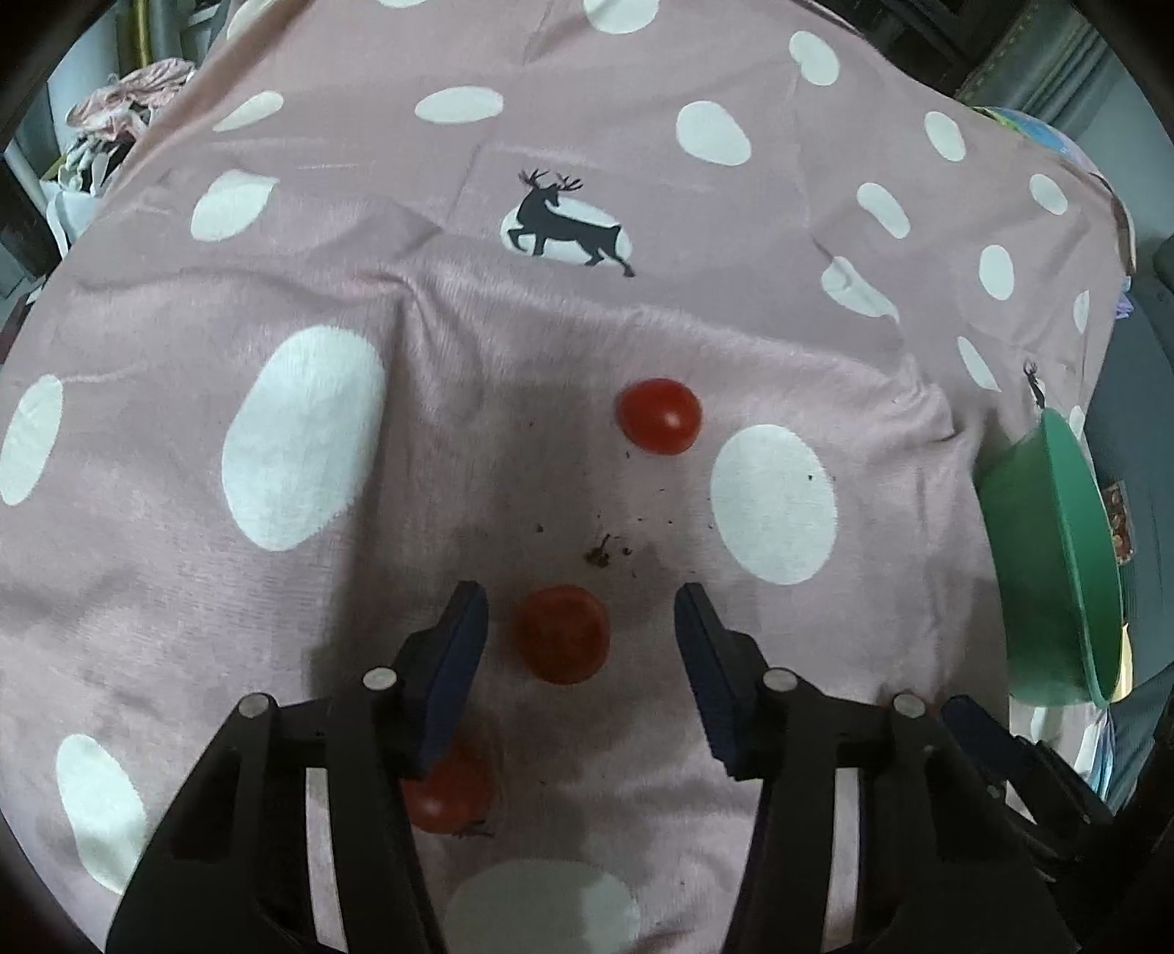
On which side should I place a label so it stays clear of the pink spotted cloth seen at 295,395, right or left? Right.
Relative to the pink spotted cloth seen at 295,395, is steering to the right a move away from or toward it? Away from.
